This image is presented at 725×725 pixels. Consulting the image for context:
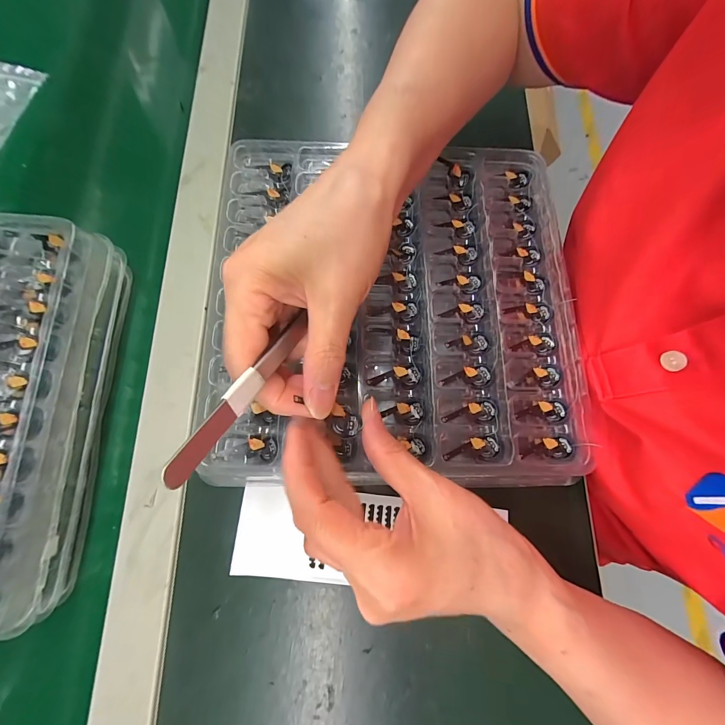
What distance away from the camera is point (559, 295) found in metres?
0.257

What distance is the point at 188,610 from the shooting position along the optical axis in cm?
23.7

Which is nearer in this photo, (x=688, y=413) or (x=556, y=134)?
(x=688, y=413)

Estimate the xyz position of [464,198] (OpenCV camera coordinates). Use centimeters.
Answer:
(8.4, -13.6, 29.0)

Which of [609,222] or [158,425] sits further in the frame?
[158,425]

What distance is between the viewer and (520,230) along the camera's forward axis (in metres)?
0.283

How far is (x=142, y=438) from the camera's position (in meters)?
0.256

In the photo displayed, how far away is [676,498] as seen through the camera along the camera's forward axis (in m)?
0.192

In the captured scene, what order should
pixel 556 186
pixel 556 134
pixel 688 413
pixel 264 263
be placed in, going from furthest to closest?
pixel 556 186, pixel 556 134, pixel 688 413, pixel 264 263

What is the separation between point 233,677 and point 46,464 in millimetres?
184

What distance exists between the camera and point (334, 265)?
0.153 metres

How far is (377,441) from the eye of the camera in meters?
0.181

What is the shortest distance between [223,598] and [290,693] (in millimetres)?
73

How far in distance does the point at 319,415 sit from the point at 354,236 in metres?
0.085

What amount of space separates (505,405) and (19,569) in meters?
0.315

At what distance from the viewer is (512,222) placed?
0.927 feet

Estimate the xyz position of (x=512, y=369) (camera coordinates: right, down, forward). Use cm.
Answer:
(10.5, 0.5, 24.7)

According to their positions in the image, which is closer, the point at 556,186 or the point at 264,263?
the point at 264,263

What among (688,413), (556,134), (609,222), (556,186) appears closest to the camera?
(688,413)

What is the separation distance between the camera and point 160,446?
261 mm

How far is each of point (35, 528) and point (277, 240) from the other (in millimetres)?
232

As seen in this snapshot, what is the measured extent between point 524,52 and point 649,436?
27.5cm

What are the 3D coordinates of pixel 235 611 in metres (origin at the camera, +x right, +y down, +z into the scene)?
(-0.087, 0.170, 0.240)
